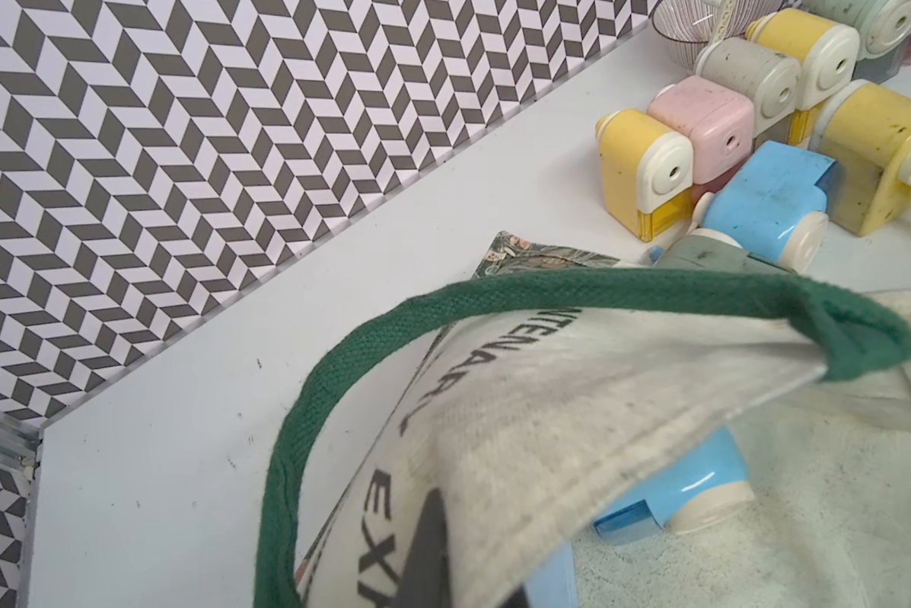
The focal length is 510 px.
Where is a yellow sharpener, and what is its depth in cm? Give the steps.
Position in the image: (894, 145)
Endpoints: (886, 88), (893, 218)
Span in the image = √((893 - 886)² + (218 - 88)²) = 130 px
True span ≈ 9.3 cm
Distance from the camera = focal length × true span / span in the image = 510 × 9.3 / 130 = 36.5 cm
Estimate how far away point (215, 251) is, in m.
0.59
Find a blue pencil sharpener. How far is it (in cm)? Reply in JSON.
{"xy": [772, 202], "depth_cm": 35.7}
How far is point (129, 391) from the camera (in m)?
0.54
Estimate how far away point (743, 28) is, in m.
0.55
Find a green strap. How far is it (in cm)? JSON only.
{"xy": [823, 310], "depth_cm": 9.4}
